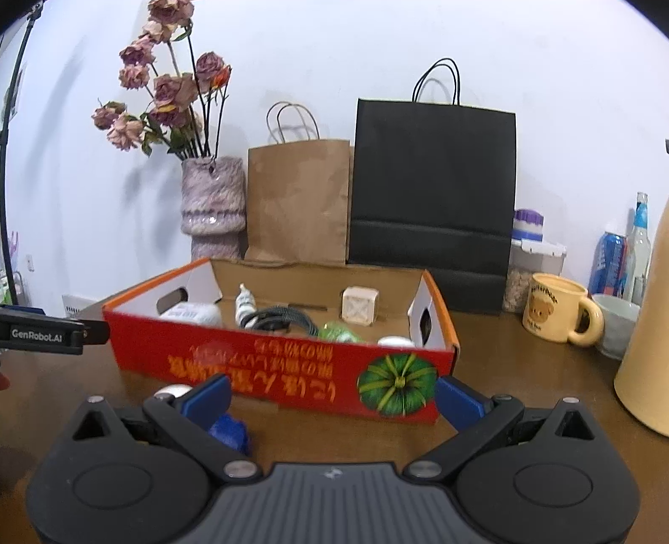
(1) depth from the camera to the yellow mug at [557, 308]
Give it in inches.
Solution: 13.6 in.
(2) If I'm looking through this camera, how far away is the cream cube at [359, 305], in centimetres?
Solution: 39.4 cm.
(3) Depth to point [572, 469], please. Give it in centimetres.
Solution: 4.1 cm.
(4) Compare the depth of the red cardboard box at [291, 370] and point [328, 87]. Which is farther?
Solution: Point [328, 87].
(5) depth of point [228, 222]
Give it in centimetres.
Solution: 55.0 cm.
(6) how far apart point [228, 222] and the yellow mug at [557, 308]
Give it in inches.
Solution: 21.7 in.
